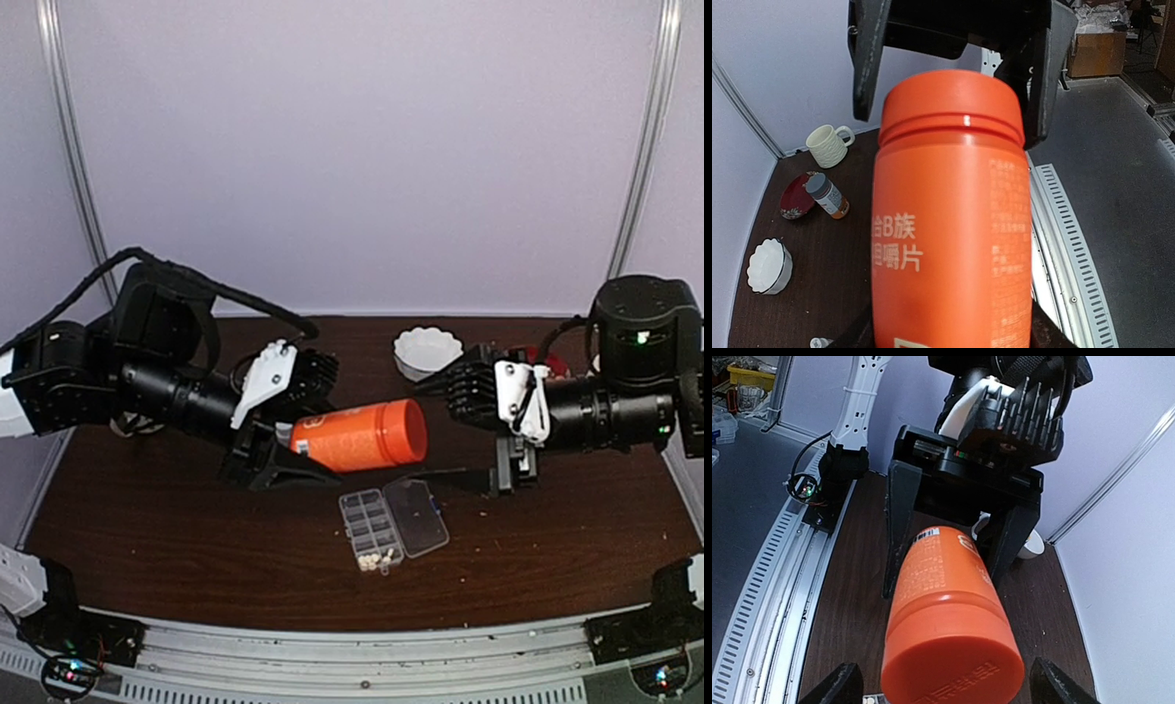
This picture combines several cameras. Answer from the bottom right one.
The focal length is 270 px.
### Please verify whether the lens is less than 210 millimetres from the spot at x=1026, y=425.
yep

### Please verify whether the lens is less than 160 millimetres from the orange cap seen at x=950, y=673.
yep

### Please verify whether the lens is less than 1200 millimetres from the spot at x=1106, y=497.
yep

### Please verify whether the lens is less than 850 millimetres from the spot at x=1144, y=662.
yep

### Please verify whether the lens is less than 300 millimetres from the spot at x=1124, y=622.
nope

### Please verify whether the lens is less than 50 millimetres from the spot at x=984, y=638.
nope

